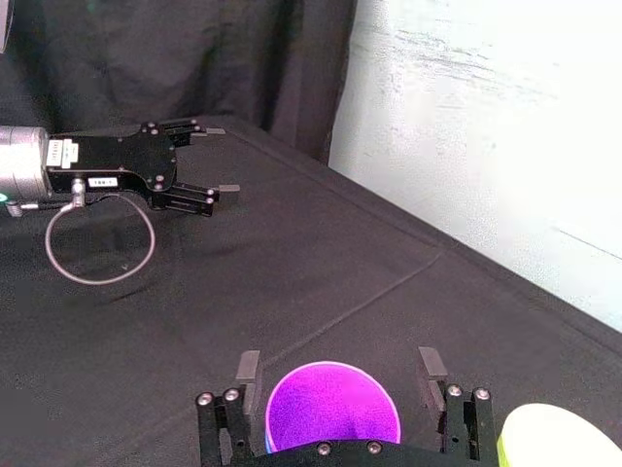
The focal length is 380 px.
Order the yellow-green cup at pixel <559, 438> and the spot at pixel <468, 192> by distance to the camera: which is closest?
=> the yellow-green cup at pixel <559, 438>
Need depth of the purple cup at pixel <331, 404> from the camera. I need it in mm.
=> 216 mm
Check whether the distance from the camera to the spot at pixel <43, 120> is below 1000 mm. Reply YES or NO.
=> YES
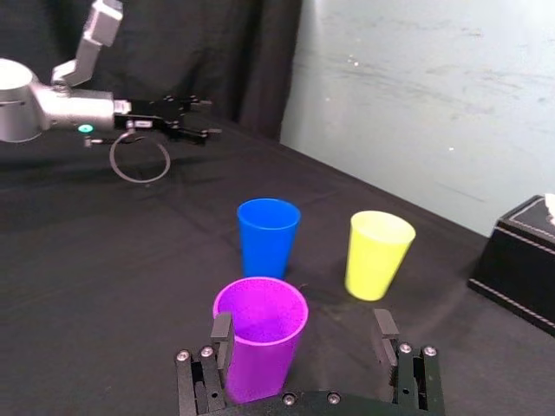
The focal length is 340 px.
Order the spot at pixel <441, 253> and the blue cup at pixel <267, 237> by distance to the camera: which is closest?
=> the blue cup at pixel <267, 237>
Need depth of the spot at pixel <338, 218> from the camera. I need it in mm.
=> 523 mm
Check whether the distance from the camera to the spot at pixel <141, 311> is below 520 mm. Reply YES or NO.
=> YES
